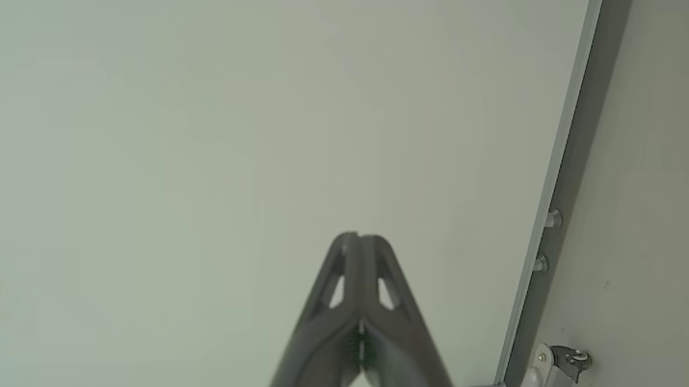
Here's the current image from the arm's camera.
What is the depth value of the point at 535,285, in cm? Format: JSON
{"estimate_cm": 92.1}
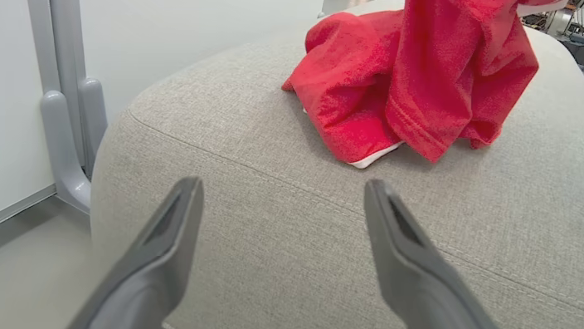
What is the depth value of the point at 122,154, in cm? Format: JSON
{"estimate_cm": 37.4}
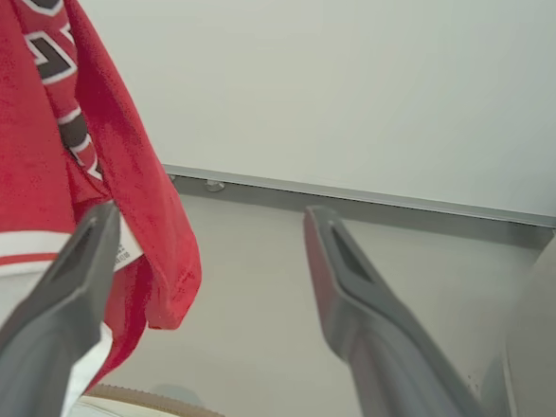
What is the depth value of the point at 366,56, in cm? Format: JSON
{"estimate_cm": 60.9}
